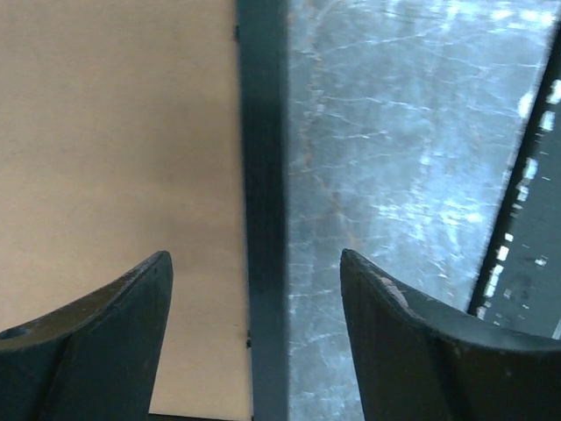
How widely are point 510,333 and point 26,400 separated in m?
0.085

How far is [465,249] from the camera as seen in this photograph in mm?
188

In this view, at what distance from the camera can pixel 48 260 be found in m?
0.185

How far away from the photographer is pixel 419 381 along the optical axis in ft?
0.252

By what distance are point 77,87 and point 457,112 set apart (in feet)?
0.547

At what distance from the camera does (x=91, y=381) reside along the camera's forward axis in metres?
0.074

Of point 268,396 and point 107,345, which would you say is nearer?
point 107,345

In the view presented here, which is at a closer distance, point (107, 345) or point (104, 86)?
point (107, 345)

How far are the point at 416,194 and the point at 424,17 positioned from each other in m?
0.075

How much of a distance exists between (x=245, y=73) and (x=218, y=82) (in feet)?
0.042

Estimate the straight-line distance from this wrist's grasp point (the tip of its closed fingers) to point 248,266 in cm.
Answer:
4.9

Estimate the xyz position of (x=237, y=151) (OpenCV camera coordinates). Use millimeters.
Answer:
(-20, -27, 175)

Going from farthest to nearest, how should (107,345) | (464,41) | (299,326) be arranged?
(299,326) → (464,41) → (107,345)

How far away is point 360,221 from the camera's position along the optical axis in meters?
0.187

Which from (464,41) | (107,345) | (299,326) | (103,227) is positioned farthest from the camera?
(299,326)

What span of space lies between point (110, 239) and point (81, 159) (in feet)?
0.135

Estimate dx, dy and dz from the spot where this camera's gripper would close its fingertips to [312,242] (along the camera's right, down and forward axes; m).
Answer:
(0.026, -0.003, 0.043)

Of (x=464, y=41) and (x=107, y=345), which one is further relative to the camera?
(x=464, y=41)

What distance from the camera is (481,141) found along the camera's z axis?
0.172 meters

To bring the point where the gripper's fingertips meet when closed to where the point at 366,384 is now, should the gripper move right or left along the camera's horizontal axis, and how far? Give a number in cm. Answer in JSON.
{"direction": "right", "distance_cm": 3.6}

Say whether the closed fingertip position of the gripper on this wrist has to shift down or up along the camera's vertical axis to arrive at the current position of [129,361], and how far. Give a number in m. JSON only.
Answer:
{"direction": "down", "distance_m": 0.020}

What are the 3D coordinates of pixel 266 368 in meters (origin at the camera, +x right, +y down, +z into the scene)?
(-0.009, 0.090, 0.215)

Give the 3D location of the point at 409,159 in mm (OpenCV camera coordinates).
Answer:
(59, -23, 176)

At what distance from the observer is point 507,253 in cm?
18.6

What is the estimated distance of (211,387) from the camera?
0.224 metres

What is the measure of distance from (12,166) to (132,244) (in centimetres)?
6.6

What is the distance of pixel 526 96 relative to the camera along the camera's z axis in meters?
0.165
